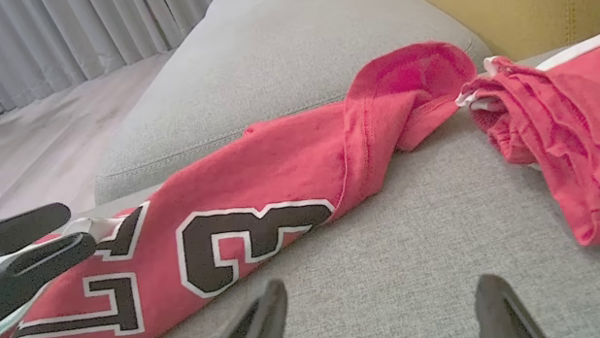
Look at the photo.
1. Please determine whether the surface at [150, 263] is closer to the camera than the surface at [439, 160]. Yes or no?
Yes
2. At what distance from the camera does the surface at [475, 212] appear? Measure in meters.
Approx. 0.219 meters
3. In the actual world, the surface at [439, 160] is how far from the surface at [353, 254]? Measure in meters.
Approx. 0.087 meters
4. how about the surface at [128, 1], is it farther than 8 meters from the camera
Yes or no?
No
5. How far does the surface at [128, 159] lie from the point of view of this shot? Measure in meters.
Approx. 0.649 meters
